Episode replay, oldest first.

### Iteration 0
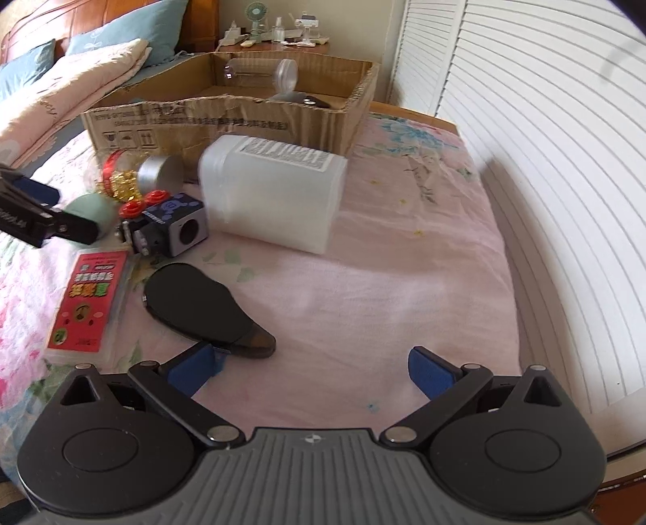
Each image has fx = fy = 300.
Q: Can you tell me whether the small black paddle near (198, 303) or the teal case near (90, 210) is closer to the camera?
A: the small black paddle
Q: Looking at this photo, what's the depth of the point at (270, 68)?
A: approximately 12.8 inches
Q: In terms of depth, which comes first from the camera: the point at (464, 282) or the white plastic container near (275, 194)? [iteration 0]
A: the white plastic container near (275, 194)
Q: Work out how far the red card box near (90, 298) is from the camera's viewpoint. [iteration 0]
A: approximately 5.9 inches

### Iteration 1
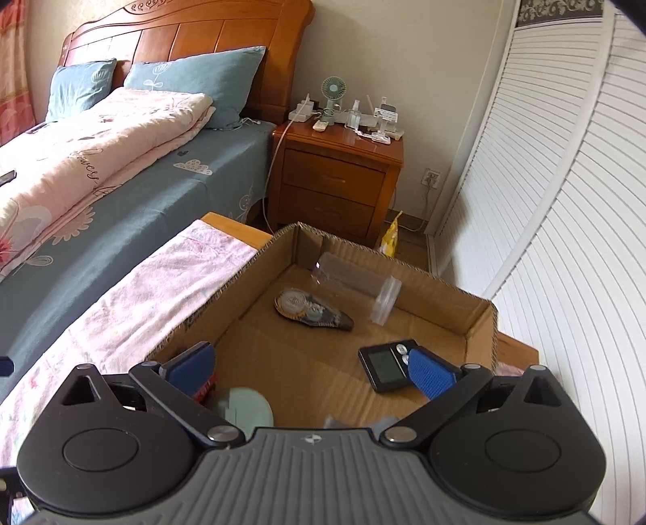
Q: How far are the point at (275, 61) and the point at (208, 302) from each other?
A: approximately 44.6 inches
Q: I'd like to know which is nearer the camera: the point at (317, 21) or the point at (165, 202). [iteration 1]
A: the point at (165, 202)
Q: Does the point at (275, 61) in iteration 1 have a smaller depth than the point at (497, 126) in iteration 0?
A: no
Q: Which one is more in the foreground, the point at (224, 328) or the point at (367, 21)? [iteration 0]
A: the point at (224, 328)
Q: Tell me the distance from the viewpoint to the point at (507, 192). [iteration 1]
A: approximately 29.8 inches
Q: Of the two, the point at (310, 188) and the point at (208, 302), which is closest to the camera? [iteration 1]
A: the point at (208, 302)
